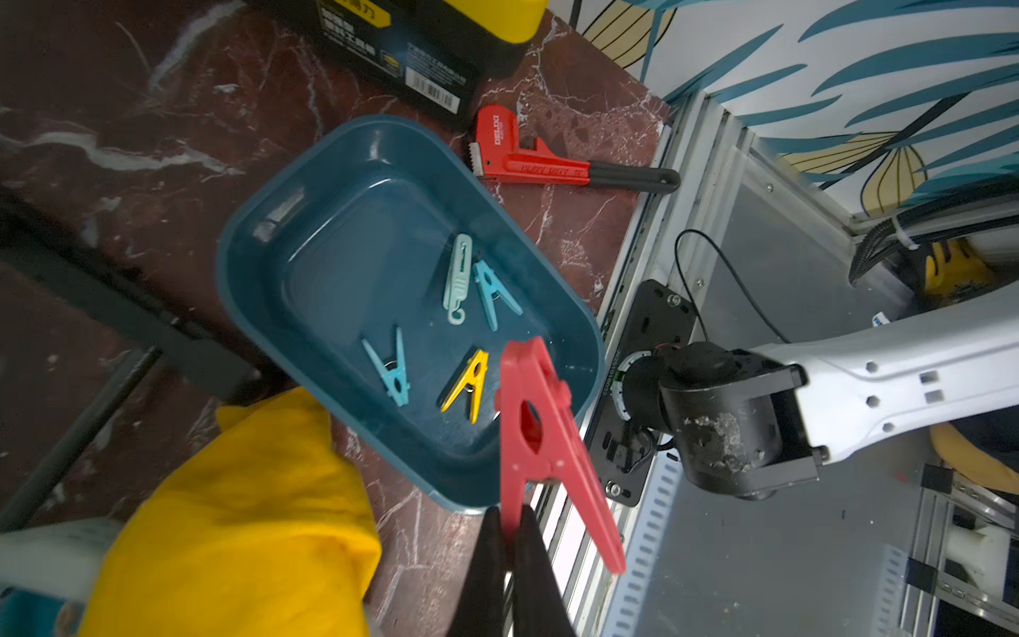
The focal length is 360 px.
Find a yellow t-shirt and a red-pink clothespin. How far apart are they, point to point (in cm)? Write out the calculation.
Yellow t-shirt: pixel (249, 549), depth ≈ 15.6 cm
Red-pink clothespin: pixel (543, 449), depth ≈ 7.8 cm
Gap across the image ≈ 13.9 cm
Depth gap = 15.6 - 7.8 = 7.8 cm
Straight-line distance = √(gap across the image² + depth gap²) = √(13.9² + 7.8²) = 15.9 cm
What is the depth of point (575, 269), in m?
0.34
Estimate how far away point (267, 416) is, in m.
0.20
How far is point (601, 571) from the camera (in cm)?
33.2
